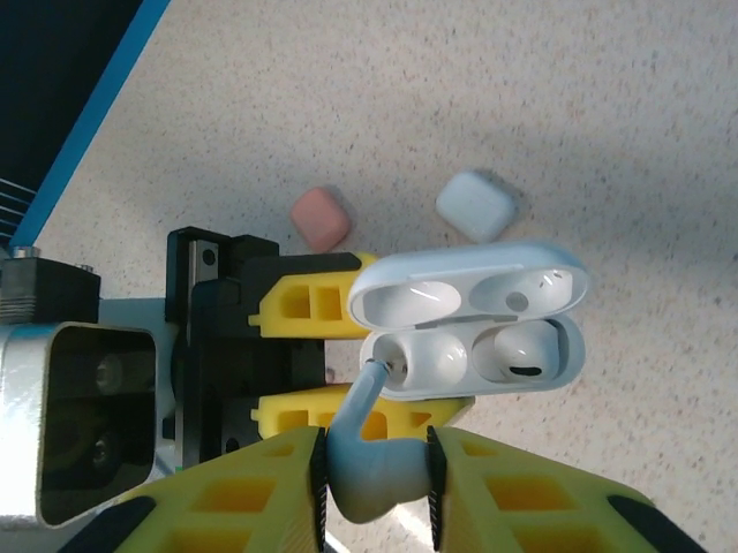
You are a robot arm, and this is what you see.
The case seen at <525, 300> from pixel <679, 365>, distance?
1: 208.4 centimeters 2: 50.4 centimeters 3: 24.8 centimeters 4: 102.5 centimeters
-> 3
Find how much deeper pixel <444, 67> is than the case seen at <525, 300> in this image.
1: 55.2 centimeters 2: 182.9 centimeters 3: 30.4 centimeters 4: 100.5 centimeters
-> 3
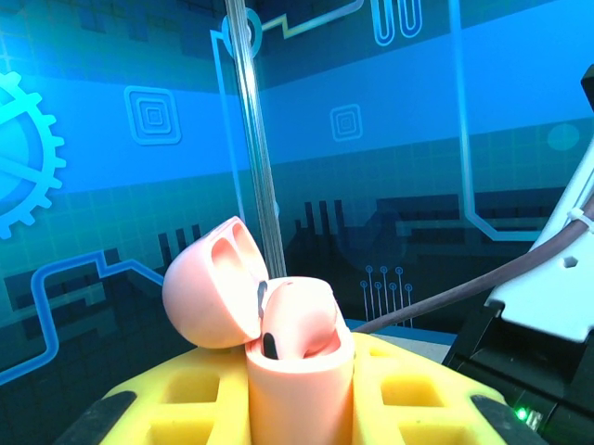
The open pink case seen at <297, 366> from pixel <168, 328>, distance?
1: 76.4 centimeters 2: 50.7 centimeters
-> 1
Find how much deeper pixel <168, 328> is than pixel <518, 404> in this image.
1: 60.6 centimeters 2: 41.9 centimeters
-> 1
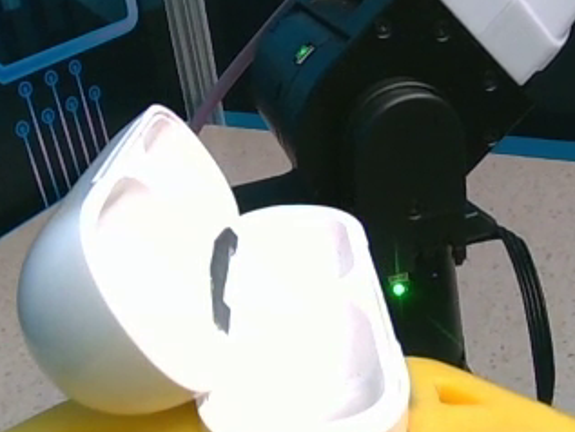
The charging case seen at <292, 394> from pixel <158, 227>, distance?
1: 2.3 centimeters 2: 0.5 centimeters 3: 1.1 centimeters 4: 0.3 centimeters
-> 1
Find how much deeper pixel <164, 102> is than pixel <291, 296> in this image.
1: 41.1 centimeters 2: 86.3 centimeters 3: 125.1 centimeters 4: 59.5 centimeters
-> 2
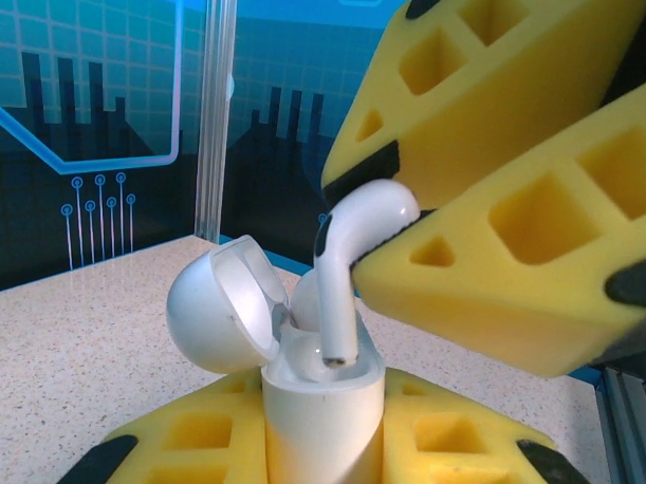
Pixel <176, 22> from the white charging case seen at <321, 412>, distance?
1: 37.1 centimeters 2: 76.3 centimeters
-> 2
